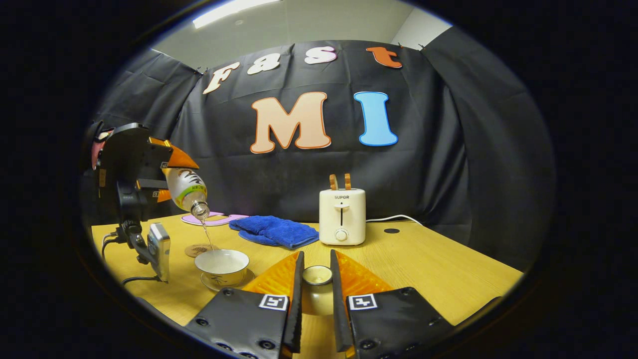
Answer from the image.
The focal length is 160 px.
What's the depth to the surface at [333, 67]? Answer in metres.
0.666 m
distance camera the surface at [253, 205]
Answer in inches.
29.8 in
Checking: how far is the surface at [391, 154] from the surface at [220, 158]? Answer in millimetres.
869 mm
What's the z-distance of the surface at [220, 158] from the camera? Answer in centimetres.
75.7 cm
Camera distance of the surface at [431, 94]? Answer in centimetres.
51.9 cm
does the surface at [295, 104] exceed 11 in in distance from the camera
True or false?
true
